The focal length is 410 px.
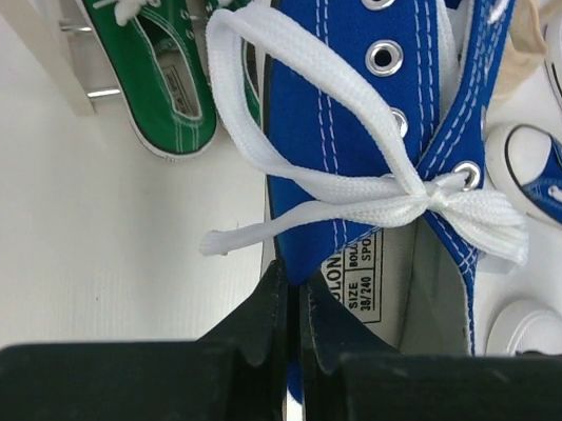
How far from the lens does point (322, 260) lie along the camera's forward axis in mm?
113

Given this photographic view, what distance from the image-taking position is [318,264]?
114 millimetres

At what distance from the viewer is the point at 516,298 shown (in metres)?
0.438

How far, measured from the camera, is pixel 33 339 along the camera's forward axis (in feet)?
1.098

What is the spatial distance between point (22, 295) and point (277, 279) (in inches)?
12.08

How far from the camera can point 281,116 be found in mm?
112

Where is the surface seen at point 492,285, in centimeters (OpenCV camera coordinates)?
(22.8, 8.1, 43.4)

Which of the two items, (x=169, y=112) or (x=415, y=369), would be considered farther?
(x=169, y=112)

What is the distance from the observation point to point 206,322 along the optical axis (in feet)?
1.199

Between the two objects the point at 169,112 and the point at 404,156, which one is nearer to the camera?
the point at 404,156

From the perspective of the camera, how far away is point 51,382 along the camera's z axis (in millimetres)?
33

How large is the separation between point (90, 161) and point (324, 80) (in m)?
0.325

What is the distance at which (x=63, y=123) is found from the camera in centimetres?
36.3

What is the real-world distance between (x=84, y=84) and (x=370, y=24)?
0.325 metres

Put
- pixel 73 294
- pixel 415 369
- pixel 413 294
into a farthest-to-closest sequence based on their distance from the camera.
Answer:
pixel 73 294 > pixel 413 294 > pixel 415 369

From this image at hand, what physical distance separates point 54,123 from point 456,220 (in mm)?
359

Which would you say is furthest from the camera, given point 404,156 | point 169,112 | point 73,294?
point 73,294

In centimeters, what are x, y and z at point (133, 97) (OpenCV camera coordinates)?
(-11.2, -8.6, 31.5)

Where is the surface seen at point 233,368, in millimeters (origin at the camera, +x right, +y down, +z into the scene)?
(-4, 15, 39)

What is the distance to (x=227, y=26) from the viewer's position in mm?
95

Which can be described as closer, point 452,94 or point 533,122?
point 452,94

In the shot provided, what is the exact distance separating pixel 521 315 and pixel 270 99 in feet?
1.315

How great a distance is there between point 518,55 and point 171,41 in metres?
0.284
